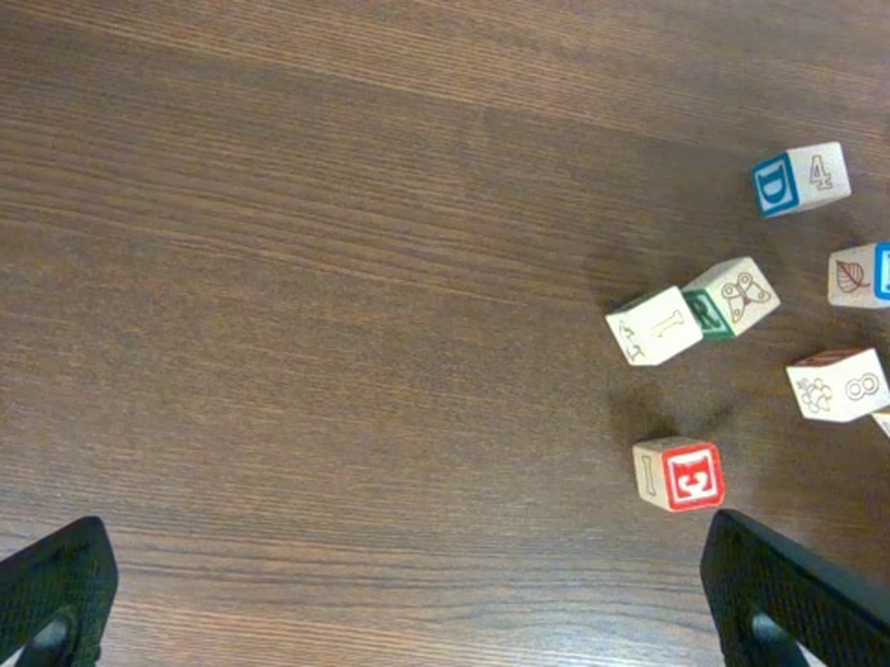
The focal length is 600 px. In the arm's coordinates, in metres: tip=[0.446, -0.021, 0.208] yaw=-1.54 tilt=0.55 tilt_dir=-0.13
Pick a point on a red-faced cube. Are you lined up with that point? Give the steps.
Red-faced cube: pixel (677, 462)
Spot straight below the gripper: (369, 436)
Offset right in the image ≈ 0.151 m
Offset up in the image ≈ -0.011 m
Image right, in the arm's axes = (cos(yaw), sin(yaw)) = (cos(-1.54), sin(-1.54)) = (0.031, -1.000)
Image up, in the arm's axes = (-sin(yaw), cos(yaw)) = (1.000, 0.031)
Move = offset right × image right + offset up × image up = 0.151 × (0.031, -1.000) + (-0.011) × (1.000, 0.031) = (-0.006, -0.151) m
Goal = tip + move = (0.446, -0.021) + (-0.006, -0.151) = (0.440, -0.172) m
Length of the move = √((-0.006)² + (-0.151)²) = 0.151 m
Lined up (within 0.02 m)? 0.151 ≥ 0.02, so no
